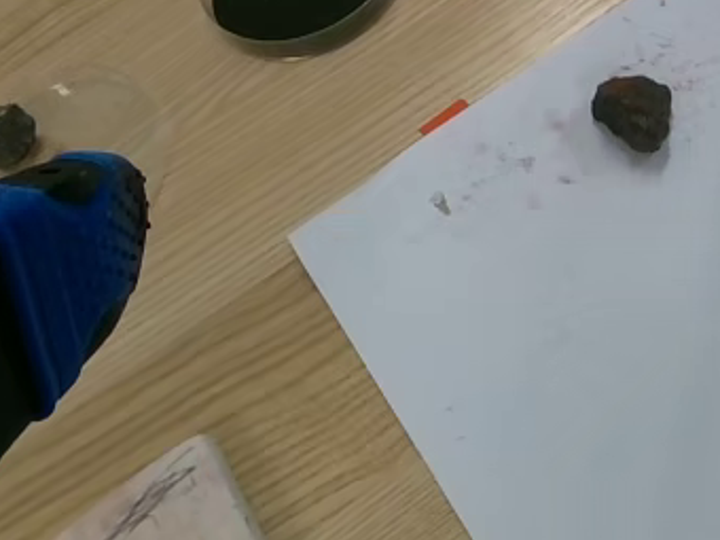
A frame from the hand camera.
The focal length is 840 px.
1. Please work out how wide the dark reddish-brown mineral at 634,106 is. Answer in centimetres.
2.6 cm.
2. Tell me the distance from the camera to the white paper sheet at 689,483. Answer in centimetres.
23.2 cm.
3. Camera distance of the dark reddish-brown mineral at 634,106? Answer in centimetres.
26.8 cm.
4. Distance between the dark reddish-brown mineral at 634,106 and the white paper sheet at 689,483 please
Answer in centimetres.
11.5 cm.
